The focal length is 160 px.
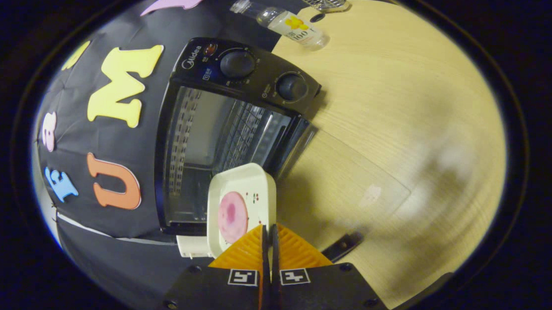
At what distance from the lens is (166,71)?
1.328 feet

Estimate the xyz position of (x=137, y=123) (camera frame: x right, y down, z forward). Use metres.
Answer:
(-0.463, -0.134, 0.371)

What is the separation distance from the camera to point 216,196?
234mm

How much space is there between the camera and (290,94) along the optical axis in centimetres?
17.8

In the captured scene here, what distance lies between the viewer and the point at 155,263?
37.1 centimetres

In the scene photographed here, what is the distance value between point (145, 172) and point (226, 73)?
53.4 cm

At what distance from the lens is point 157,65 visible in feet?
1.24

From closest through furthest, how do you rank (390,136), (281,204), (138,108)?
(390,136), (281,204), (138,108)

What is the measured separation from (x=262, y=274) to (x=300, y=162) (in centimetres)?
19.1

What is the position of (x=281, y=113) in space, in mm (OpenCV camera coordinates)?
(8, -64, 206)

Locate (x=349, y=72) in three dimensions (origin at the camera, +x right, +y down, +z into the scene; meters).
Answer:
(0.111, -0.141, 0.188)

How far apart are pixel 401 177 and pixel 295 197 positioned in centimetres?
15.7

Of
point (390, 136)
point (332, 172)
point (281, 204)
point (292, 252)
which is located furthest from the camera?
point (281, 204)

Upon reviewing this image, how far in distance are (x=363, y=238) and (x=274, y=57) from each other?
0.814ft

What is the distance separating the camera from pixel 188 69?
0.12 meters

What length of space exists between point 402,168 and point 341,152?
8.2 cm

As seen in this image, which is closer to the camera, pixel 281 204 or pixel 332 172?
pixel 332 172

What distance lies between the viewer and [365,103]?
16.8cm

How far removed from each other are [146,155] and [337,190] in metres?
0.56

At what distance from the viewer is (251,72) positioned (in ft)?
0.48

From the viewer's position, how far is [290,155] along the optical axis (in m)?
0.26

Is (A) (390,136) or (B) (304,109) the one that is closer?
(A) (390,136)

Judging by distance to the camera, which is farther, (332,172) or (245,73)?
(332,172)
